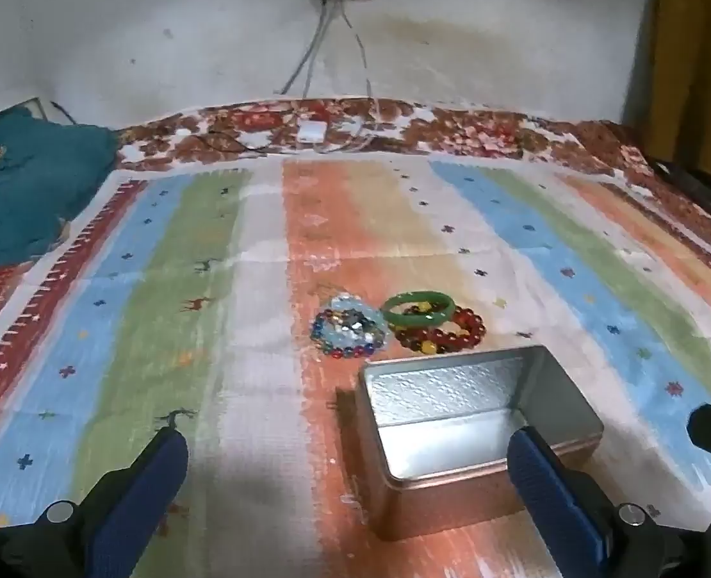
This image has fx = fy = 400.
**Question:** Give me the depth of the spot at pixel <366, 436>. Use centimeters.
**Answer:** Estimated at 21.9 centimeters.

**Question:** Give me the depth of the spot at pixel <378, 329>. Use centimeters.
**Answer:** Estimated at 36.6 centimeters.

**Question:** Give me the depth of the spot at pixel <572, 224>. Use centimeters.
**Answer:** Estimated at 63.0 centimeters.

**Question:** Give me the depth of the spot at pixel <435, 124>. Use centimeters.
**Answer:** Estimated at 102.1 centimeters.

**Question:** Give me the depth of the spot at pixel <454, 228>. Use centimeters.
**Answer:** Estimated at 57.2 centimeters.

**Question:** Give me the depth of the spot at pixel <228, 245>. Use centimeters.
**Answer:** Estimated at 50.6 centimeters.

